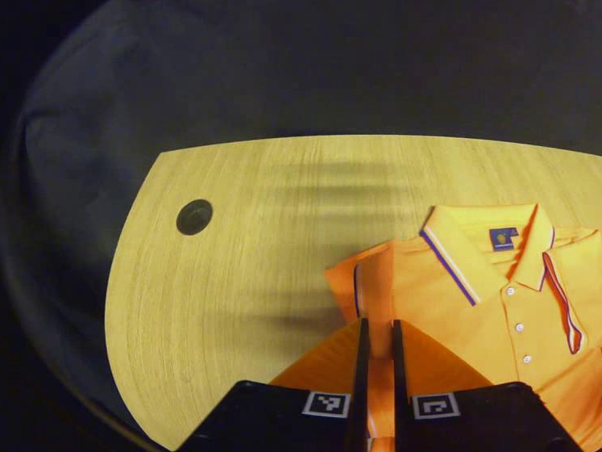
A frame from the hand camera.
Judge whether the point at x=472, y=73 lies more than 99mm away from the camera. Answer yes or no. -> yes
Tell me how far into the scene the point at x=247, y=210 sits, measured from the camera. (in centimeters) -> Looks like 32.0cm.
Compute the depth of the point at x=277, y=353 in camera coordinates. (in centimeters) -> Its depth is about 22.3cm.
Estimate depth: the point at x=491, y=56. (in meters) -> That's 0.169m.
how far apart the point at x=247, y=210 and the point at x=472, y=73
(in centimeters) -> 33.4cm or so.
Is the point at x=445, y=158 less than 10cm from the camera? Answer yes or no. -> no
